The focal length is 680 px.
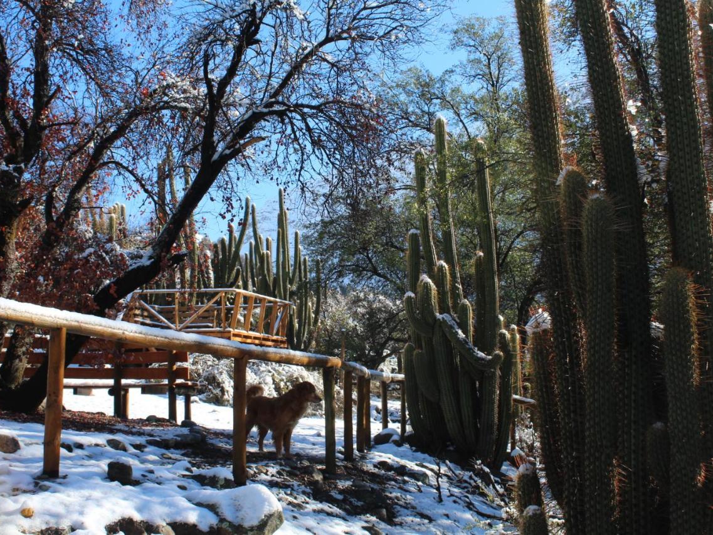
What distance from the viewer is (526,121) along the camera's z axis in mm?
6008

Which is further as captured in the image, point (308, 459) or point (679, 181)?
point (308, 459)

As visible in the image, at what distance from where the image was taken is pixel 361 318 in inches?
1005

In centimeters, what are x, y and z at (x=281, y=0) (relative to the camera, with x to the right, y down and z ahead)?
(-91, -322, 820)

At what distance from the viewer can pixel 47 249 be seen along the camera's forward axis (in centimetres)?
817

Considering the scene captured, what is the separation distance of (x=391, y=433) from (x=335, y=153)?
507cm

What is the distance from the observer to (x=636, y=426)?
14.5 ft

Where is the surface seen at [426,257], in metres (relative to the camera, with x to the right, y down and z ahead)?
(1.20, -0.17, 11.81)

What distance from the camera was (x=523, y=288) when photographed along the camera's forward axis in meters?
18.0

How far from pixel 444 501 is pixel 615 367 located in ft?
13.0

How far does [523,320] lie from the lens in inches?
685

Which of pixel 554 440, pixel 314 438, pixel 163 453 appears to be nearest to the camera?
pixel 554 440

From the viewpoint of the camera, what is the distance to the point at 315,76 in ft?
29.7

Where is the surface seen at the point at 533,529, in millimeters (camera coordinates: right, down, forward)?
(1140, 1691, 4416)

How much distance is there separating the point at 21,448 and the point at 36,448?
0.44 ft

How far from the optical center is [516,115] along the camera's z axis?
1422 cm

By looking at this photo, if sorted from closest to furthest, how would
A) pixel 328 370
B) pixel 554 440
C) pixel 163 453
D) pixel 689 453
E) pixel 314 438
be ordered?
1. pixel 689 453
2. pixel 554 440
3. pixel 163 453
4. pixel 328 370
5. pixel 314 438

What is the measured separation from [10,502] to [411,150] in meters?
7.08

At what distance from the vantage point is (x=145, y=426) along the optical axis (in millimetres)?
8181

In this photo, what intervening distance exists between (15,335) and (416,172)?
6.81 metres

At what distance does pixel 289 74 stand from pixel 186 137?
1.73m

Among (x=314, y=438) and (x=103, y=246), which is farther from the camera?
(x=314, y=438)

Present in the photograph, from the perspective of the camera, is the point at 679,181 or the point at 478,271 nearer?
the point at 679,181
